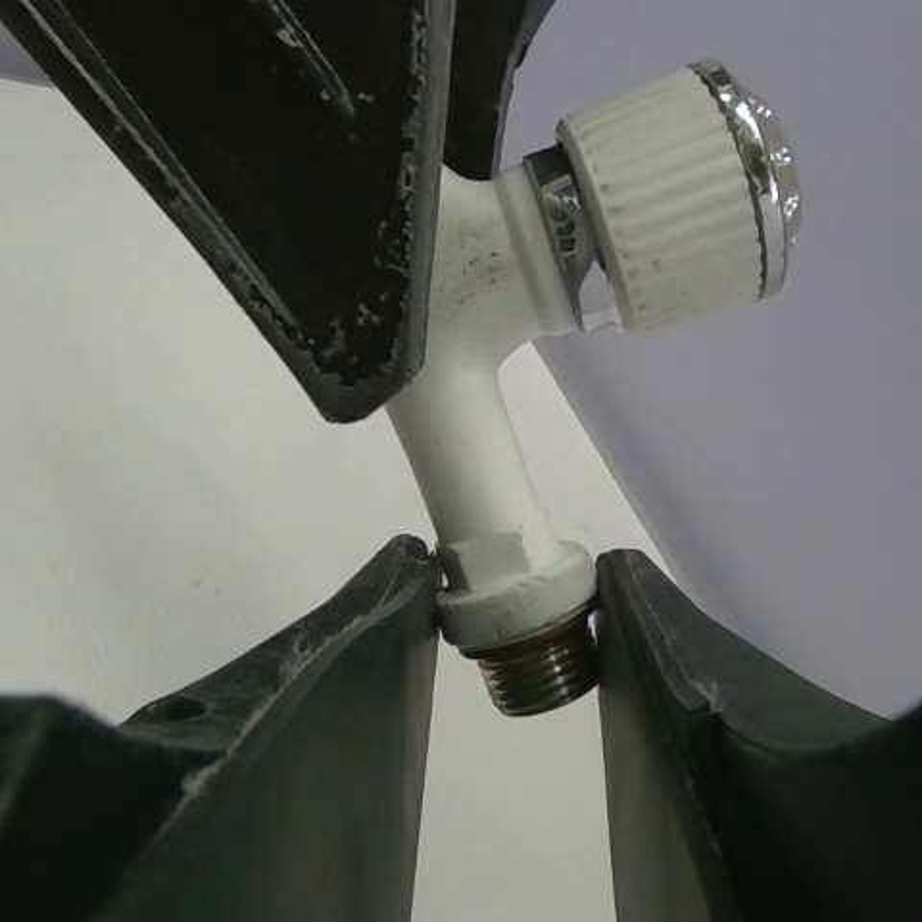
| the ribbed white knob width across | 30mm. |
